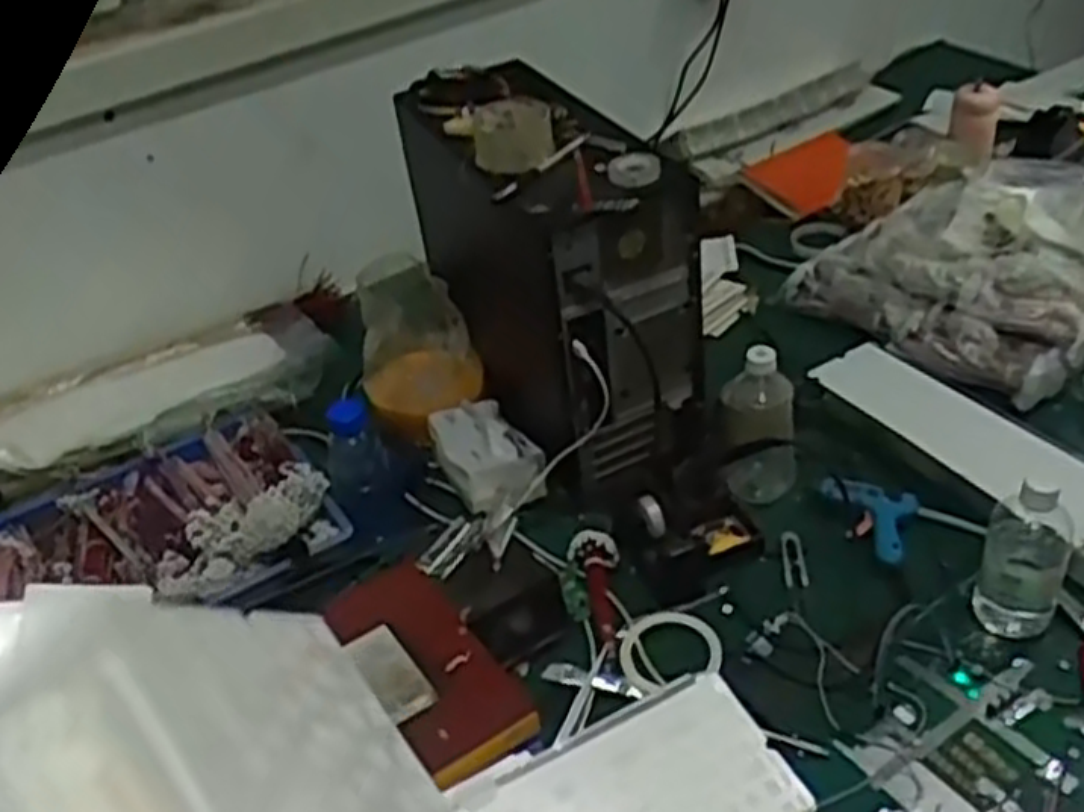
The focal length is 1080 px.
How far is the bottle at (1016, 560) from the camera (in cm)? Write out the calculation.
Edge pixels: (1042, 483), (1005, 638)
Actual span ≈ 14.7 cm
Span in pixels = √((1042 - 1005)² + (638 - 483)²) = 159 px
Distance from the camera = focal length · actual span / span in pixels = 1080 · 14.7 / 159 = 99.8 cm
